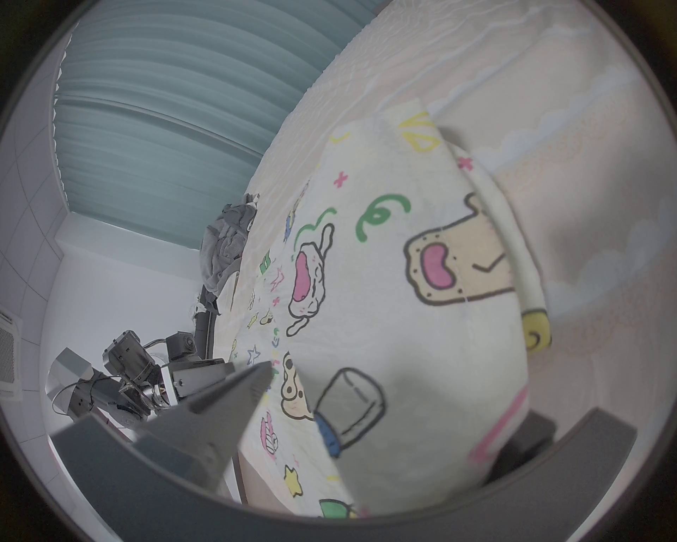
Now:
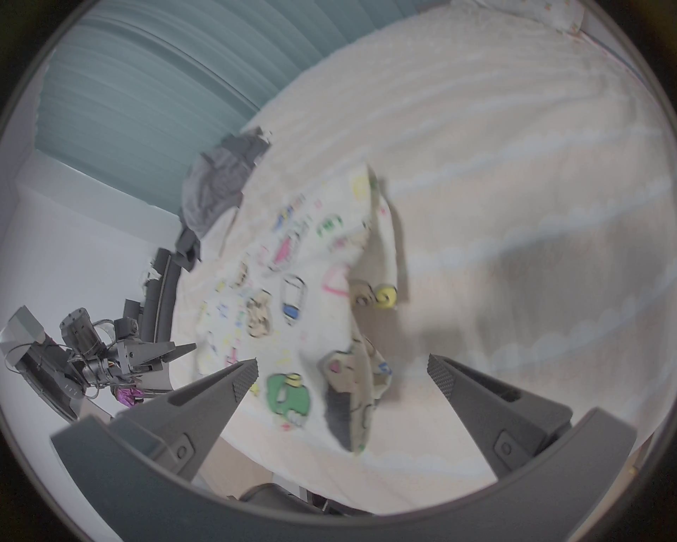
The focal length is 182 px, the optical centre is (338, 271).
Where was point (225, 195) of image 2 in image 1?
[229, 261]
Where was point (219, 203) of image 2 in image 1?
[225, 268]
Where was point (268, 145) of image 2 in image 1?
[256, 210]
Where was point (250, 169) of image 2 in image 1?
[245, 234]
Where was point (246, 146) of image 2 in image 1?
[238, 216]
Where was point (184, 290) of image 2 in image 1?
[219, 328]
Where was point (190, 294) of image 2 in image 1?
[220, 334]
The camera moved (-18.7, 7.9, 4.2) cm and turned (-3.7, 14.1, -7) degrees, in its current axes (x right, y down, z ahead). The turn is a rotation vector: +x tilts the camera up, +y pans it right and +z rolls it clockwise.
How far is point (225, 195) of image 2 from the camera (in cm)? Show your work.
In image 1: (229, 261)
Lens distortion: too large to triangulate
Depth ≈ 41.2 cm
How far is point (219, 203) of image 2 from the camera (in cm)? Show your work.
In image 1: (225, 268)
Lens distortion: too large to triangulate
Depth ≈ 39.0 cm
